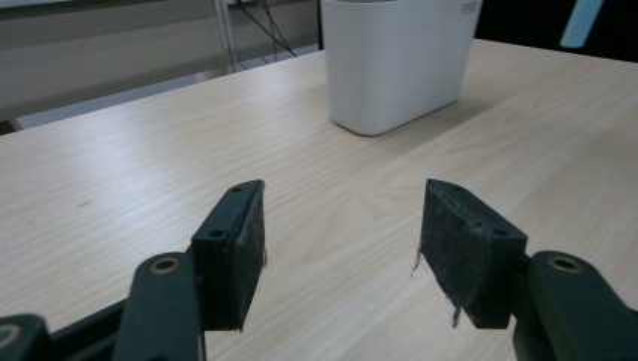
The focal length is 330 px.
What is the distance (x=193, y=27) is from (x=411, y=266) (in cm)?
148.6

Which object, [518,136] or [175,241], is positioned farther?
[518,136]

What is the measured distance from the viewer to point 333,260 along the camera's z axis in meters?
0.185

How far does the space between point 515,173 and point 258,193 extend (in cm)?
22.1

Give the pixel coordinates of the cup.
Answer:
[399,60]

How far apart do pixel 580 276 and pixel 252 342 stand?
0.131m

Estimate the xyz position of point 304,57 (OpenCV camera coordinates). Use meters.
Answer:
(-0.023, -0.193, 0.513)

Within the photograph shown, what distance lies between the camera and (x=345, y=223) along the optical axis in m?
0.209

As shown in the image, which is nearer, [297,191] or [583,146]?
[297,191]

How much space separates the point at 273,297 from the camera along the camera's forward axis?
16.8cm

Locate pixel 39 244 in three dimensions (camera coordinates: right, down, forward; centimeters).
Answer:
(-17.8, 4.1, 20.7)

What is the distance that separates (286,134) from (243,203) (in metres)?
0.230

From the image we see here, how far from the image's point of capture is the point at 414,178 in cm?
24.4

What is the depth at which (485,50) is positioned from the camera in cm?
49.6

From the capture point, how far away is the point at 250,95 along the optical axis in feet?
1.297

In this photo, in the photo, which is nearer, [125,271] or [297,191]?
[125,271]

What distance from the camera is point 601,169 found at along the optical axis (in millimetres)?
242

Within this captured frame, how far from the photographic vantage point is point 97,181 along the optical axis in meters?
0.262
